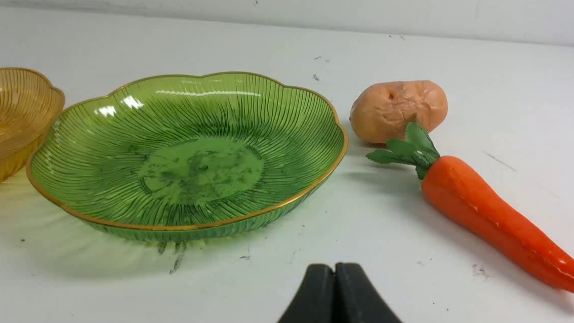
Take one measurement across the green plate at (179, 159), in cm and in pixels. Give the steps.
Physical size ≈ 23.6 cm
Opposite edges: (26, 165), (345, 149)
Size in the image = sqrt((345 - 26)^2 + (165 - 149)^2) = 319 px
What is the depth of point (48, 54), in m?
0.615
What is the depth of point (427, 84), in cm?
44.2
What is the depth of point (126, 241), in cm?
33.1
